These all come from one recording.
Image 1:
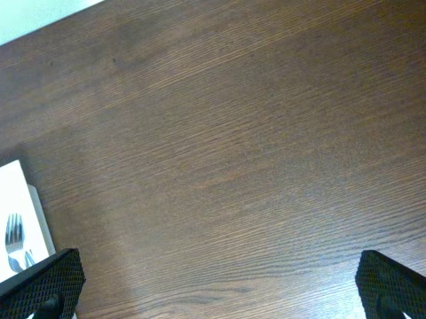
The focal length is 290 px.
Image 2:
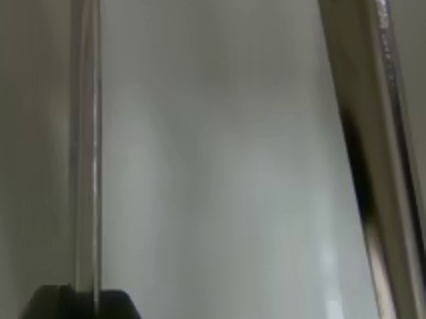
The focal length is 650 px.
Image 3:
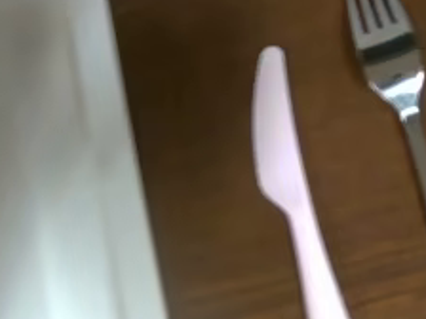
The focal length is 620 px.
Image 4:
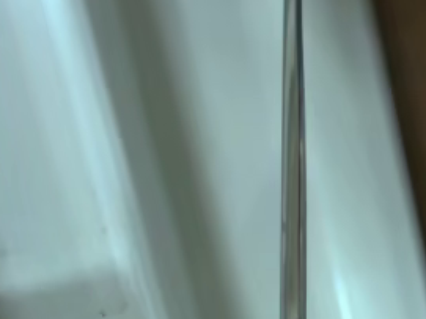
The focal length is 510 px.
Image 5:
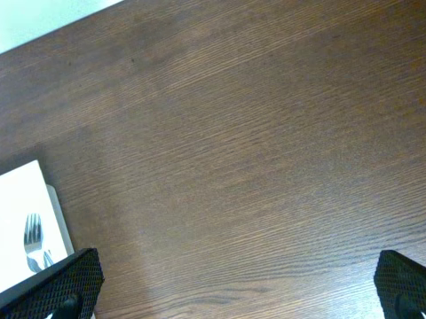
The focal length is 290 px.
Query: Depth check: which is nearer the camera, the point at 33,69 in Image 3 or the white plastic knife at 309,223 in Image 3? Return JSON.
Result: {"answer": "white plastic knife at 309,223 in Image 3"}
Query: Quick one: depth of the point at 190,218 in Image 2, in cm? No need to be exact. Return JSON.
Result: {"answer_cm": 16}
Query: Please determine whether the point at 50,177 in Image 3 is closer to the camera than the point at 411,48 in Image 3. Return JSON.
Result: {"answer": false}
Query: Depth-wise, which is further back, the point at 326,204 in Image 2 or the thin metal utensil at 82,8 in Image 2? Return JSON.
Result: {"answer": "point at 326,204 in Image 2"}
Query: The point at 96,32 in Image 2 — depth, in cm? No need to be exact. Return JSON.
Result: {"answer_cm": 15}
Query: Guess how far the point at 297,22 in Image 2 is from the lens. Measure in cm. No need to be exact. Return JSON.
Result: {"answer_cm": 16}
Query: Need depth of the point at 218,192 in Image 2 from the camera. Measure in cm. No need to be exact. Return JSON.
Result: {"answer_cm": 16}
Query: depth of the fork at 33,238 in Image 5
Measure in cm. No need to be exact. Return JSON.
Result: {"answer_cm": 38}
